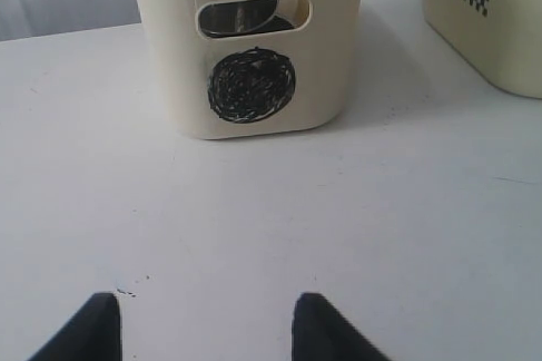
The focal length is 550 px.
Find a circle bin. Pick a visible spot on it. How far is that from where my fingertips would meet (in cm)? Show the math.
Where the fingertips would meet: at (207, 332), depth ~ 12.0 cm
Circle bin: at (246, 45), depth ~ 36.3 cm
Ahead = object depth - fingertip depth = 36.3 - 12.0 = 24.3 cm
Right of the fingertips ~ 2.9 cm
Down from the fingertips ~ -12.5 cm
Distance = sqrt(ahead**2 + right**2 + down**2) = sqrt(24.3**2 + 2.9**2 + (-12.5)**2) = 27.5 cm
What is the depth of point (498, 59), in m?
0.437
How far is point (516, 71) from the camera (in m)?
0.423
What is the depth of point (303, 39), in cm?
36.6
